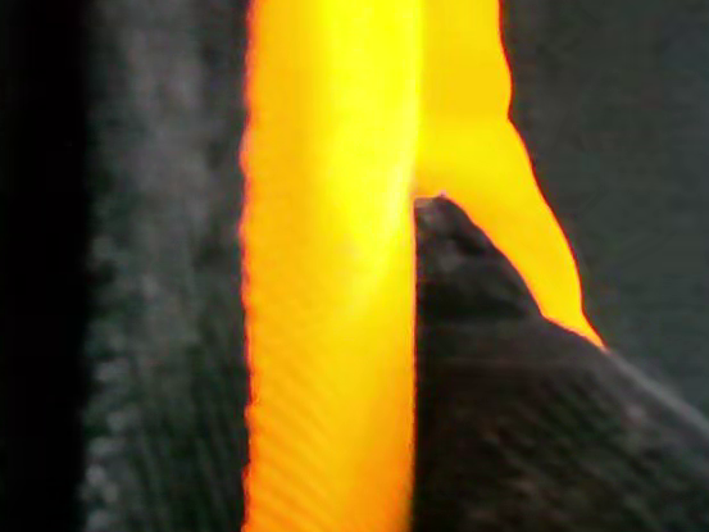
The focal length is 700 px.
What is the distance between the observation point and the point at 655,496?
0.285ft

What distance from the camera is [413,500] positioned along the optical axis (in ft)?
0.29

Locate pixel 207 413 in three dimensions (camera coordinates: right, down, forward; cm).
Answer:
(-1.5, 1.5, 7.2)

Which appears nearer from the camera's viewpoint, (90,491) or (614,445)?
(90,491)

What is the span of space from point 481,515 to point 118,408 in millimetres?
46

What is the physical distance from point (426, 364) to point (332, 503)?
0.03m

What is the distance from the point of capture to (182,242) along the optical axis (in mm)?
71

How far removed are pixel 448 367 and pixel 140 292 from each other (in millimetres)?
45

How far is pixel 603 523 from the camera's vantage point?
8.6cm

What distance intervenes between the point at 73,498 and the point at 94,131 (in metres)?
0.04

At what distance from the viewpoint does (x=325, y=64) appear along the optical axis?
8.3 cm

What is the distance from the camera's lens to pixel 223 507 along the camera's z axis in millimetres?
73

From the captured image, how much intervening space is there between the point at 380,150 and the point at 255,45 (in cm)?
1.9

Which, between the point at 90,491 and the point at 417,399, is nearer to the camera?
the point at 90,491

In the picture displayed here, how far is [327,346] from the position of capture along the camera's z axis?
8.0 cm

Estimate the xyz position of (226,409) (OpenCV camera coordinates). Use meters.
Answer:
(-0.013, 0.015, 0.073)

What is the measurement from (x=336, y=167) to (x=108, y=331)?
0.03 m

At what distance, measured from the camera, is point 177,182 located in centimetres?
7.1

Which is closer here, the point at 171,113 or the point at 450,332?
the point at 171,113

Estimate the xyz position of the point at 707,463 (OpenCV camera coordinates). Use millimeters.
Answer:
(38, 22, 90)

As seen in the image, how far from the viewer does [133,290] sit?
6.7 centimetres
